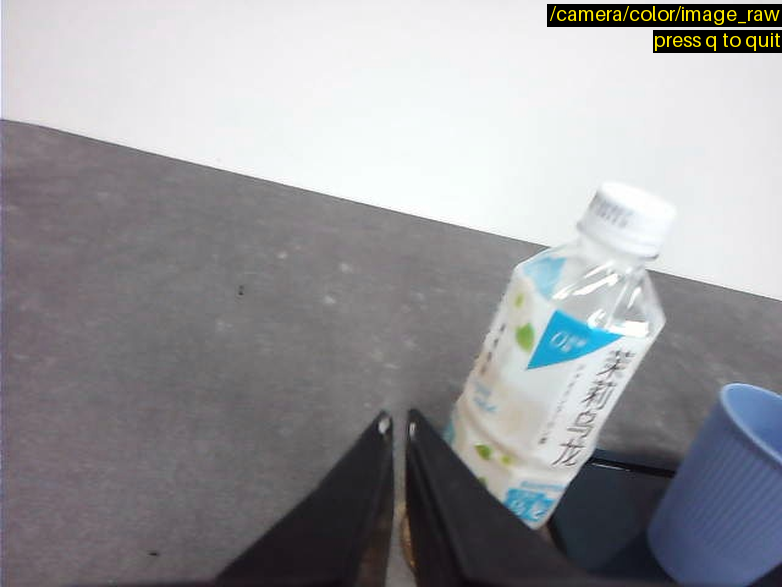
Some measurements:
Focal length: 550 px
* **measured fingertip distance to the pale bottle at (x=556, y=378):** 11 centimetres
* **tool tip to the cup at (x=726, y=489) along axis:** 14 centimetres
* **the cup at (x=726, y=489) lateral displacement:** Right: 17 centimetres
